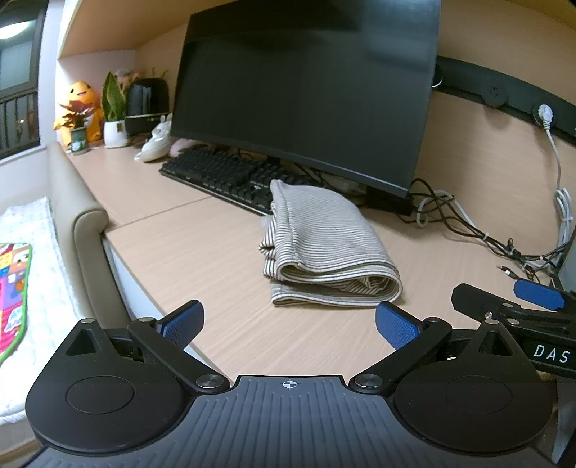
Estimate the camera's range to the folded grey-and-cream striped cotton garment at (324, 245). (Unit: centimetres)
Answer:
about 32.7 cm
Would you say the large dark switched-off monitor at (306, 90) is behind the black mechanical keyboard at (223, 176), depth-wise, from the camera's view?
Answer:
no
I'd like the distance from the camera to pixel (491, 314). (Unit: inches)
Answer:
about 4.7 in
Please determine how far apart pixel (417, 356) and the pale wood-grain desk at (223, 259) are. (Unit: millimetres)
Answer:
about 335 mm
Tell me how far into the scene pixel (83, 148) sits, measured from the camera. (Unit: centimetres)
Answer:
about 97.4 cm
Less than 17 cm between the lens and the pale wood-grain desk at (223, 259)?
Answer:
no
